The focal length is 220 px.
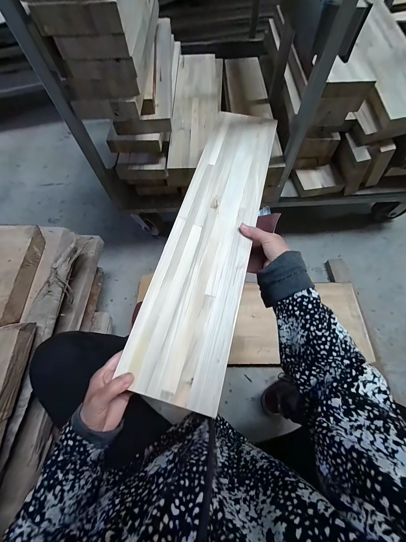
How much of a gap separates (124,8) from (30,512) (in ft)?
2.550

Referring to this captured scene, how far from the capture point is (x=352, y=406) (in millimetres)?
230

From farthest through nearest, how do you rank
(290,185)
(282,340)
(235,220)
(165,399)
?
1. (290,185)
2. (235,220)
3. (282,340)
4. (165,399)

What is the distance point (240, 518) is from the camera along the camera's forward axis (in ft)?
0.663

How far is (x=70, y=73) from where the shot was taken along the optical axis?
0.455 m

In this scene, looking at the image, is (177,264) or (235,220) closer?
(177,264)

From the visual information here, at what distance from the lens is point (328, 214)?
1.011 meters

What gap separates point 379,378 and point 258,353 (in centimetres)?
48.5

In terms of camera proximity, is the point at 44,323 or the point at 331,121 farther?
the point at 331,121

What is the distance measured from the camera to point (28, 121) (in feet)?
4.975

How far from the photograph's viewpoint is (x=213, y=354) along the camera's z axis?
31.2cm

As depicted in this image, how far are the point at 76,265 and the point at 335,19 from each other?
82.5 centimetres

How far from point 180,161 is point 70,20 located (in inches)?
12.56

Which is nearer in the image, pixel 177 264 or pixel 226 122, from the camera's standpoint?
pixel 177 264

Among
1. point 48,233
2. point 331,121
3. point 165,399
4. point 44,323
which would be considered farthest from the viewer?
point 331,121

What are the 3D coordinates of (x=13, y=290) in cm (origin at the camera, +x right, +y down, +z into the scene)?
(-41.1, 4.3, 47.3)

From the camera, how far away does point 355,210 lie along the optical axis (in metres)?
1.026

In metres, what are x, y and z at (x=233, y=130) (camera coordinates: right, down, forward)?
(0.073, -0.336, 0.523)

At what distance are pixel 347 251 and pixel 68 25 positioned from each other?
1110 millimetres

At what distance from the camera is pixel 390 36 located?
70.5 cm

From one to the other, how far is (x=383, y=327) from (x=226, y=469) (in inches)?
33.19

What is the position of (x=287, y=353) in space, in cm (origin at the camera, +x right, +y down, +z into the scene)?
(13.7, 13.3, 35.4)

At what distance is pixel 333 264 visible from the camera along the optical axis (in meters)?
0.893
